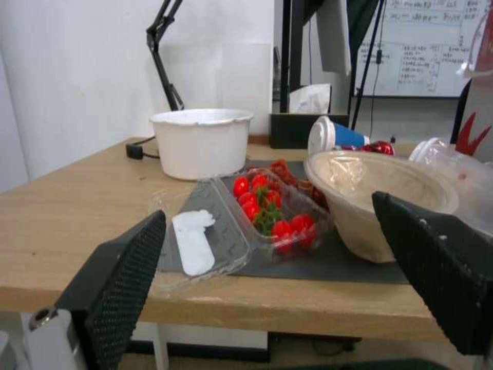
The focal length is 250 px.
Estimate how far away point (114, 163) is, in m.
0.624
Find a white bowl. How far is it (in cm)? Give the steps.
Location: (203, 143)
Edges: (158, 145), (247, 142)
Size in pixels = sqrt((247 - 158)**2 + (145 - 142)**2) = 89 px
Real size ~ 18.3 cm
Distance = focal length * real size / size in pixels = 250 * 18.3 / 89 = 51.4 cm
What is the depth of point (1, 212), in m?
0.388
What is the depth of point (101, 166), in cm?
59.7
